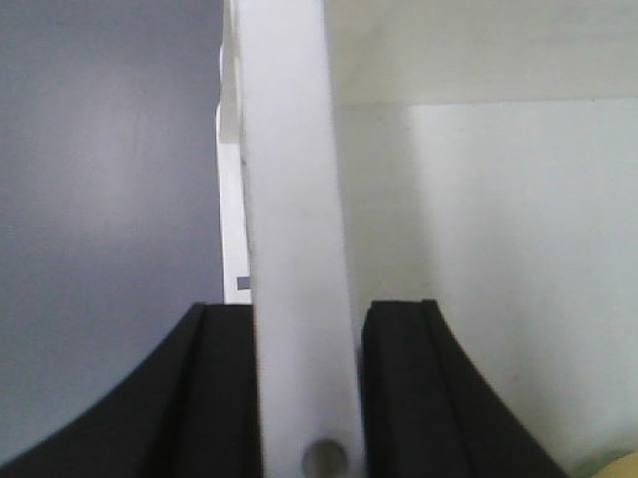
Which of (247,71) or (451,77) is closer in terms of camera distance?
(247,71)

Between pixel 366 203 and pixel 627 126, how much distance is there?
16.1cm

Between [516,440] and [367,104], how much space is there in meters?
0.275

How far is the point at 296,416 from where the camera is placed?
81 mm

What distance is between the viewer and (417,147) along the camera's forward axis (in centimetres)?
33.5

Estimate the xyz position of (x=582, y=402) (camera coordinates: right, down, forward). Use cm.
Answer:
(13.5, 8.3, 32.4)

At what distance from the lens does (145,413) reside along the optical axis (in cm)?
7.8

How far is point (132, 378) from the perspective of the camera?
0.087 metres

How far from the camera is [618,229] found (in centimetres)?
34.1

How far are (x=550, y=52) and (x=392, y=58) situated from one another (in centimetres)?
7.7

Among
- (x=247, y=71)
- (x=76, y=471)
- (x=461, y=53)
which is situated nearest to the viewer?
(x=76, y=471)

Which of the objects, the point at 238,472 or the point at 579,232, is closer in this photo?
the point at 238,472

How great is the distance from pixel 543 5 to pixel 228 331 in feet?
0.653

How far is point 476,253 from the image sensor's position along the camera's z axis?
12.88 inches

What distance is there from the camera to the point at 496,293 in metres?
0.324

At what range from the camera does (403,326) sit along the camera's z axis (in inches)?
3.87

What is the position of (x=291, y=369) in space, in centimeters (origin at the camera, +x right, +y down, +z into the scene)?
(-0.4, 1.7, 8.3)

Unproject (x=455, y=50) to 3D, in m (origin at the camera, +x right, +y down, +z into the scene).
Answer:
(0.061, -0.085, 0.268)

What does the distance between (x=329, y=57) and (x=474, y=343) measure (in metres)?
0.249

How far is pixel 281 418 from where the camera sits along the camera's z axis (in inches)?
3.18

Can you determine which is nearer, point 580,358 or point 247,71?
point 247,71

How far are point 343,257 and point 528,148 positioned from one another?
11.14 inches

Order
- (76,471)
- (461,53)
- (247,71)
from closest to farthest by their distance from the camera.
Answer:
(76,471) < (247,71) < (461,53)
